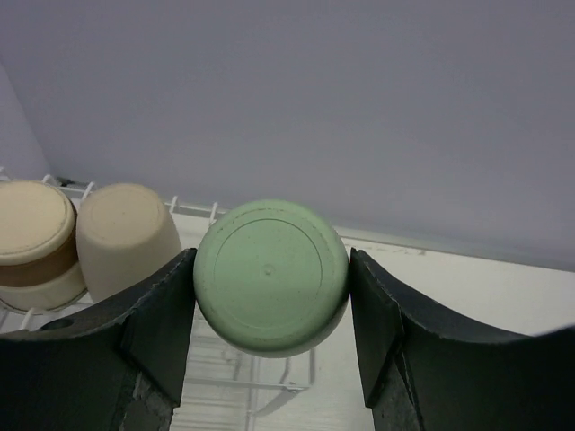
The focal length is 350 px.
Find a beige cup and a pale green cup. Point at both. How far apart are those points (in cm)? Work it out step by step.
Beige cup: pixel (126, 238), depth ≈ 21.3 cm
Pale green cup: pixel (268, 292), depth ≈ 11.6 cm
Offset across the image ≈ 9.4 cm
Depth offset = 21.3 − 11.6 = 9.7 cm
Total distance = √(offset across the image² + depth offset²) = √(9.4² + 9.7²) = 13.5 cm
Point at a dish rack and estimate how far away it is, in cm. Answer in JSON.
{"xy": [229, 364], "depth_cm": 49.5}
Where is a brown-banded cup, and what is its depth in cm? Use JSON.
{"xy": [34, 242], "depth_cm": 22.0}
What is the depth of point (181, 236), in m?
0.596
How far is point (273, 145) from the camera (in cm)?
53.8
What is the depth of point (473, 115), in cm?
47.8
